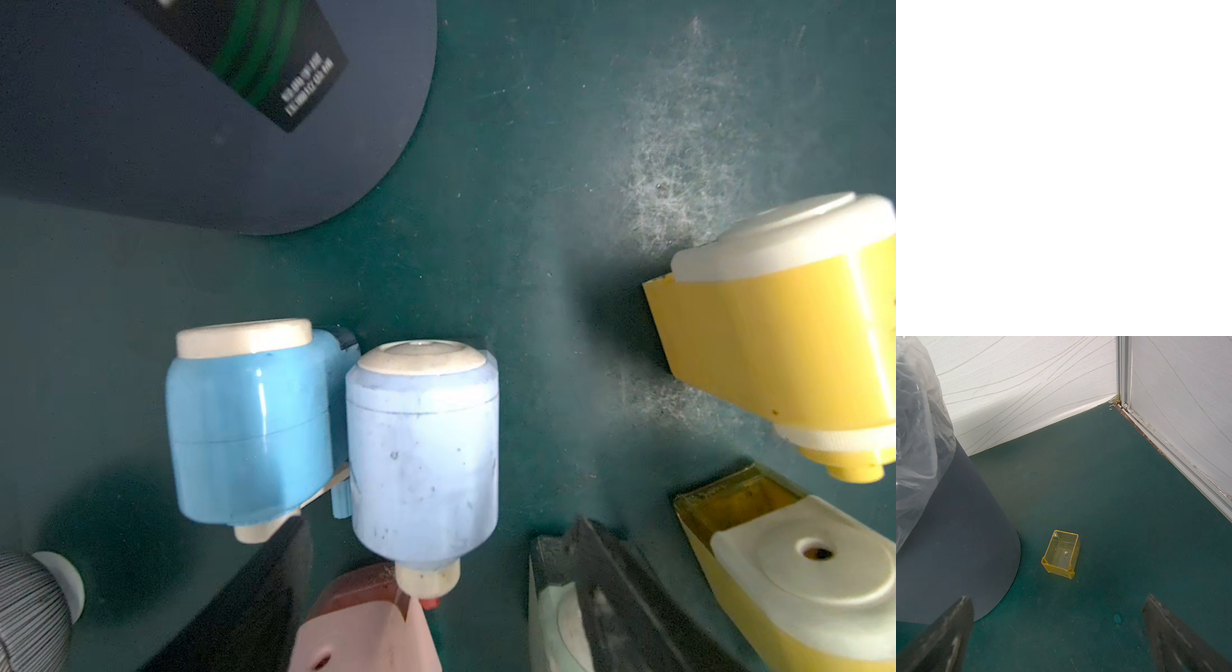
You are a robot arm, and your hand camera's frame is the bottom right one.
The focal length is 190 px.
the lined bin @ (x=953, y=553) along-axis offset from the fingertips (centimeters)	9
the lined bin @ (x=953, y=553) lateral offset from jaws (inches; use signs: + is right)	-4
